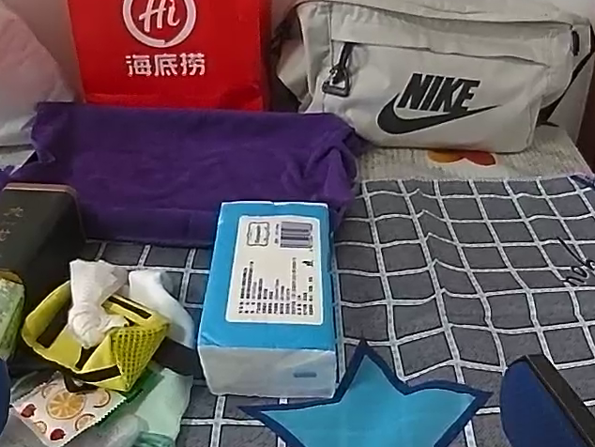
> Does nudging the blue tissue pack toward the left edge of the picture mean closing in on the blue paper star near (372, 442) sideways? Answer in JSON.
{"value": "no"}
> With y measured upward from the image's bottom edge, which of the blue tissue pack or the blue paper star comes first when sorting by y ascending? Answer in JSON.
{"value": "the blue paper star"}
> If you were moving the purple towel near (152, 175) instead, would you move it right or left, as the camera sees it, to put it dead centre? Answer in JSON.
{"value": "right"}
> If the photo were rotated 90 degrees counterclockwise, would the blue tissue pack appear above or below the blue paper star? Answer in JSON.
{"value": "below"}
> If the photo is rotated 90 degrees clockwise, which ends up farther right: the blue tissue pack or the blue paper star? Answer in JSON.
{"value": "the blue tissue pack"}
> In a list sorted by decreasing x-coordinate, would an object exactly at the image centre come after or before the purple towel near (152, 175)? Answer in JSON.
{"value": "before"}
